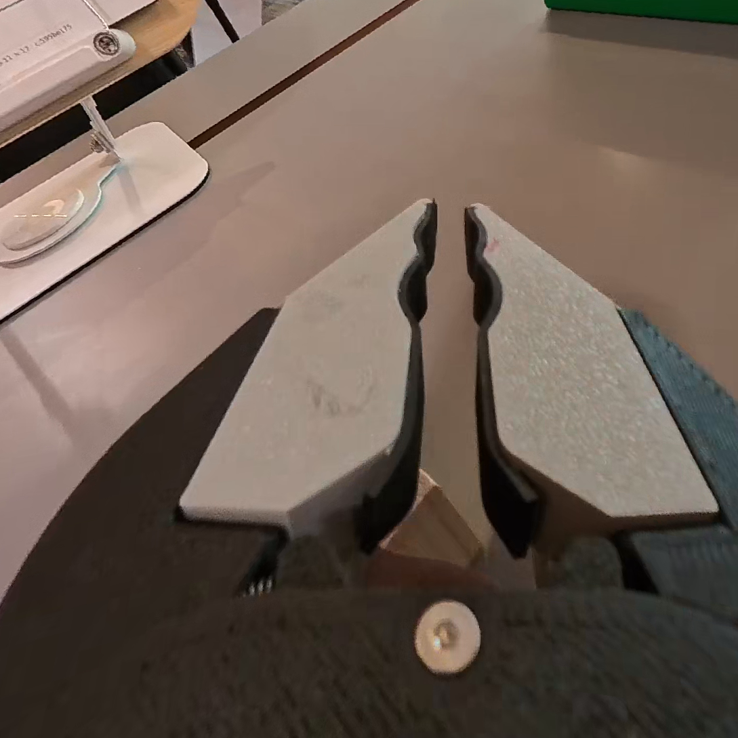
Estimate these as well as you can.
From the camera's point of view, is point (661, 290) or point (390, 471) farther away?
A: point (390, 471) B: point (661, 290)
B
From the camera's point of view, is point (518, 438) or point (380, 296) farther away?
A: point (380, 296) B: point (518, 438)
A
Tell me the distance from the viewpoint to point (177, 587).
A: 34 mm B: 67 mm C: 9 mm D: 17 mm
B
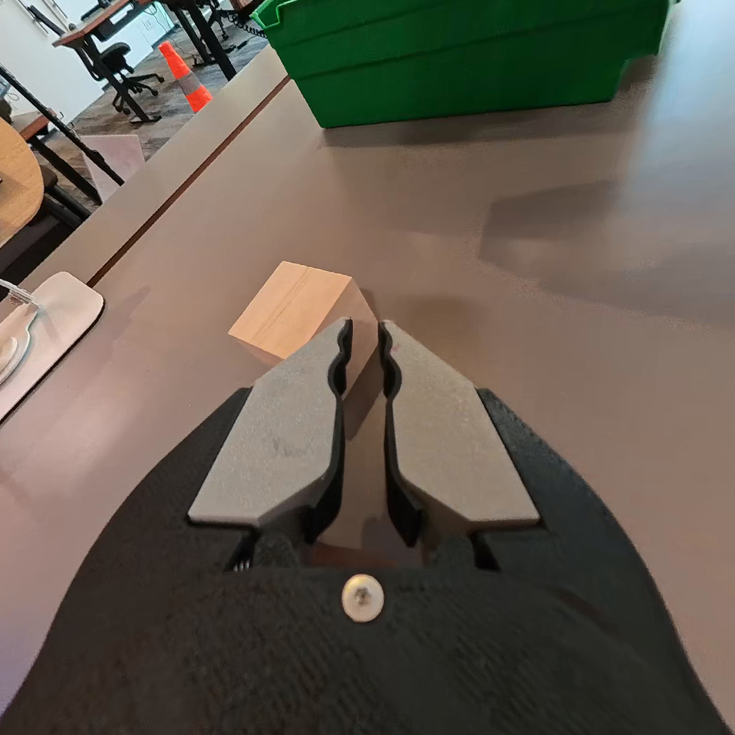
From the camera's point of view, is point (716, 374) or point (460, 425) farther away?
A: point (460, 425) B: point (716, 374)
B
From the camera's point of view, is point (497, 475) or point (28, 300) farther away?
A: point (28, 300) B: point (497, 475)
A
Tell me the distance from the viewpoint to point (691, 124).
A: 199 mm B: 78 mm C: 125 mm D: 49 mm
A
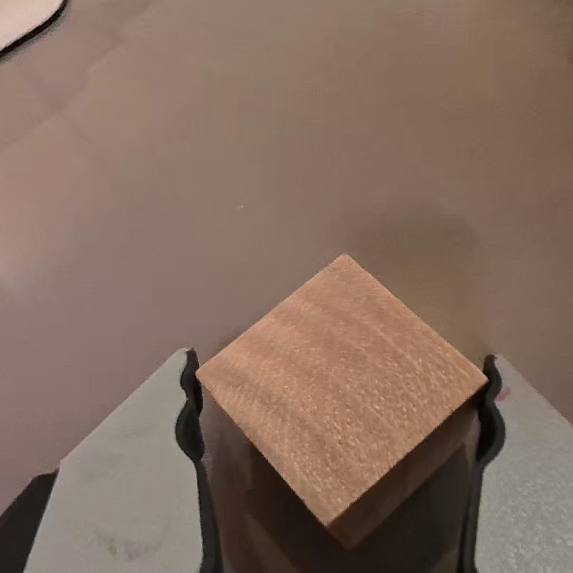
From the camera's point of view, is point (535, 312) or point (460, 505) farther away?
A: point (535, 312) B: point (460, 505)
A
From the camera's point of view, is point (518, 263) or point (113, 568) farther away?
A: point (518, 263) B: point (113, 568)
A
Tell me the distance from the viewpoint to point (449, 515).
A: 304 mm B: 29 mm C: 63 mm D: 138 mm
D
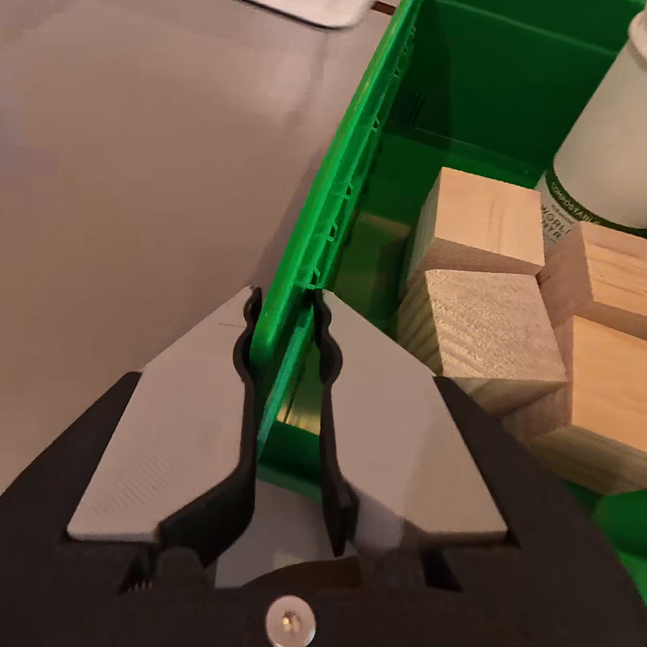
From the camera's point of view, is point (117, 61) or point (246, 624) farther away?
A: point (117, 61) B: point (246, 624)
A
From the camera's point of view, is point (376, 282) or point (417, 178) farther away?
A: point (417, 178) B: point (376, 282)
A
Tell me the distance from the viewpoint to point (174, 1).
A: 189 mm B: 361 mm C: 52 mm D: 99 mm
B
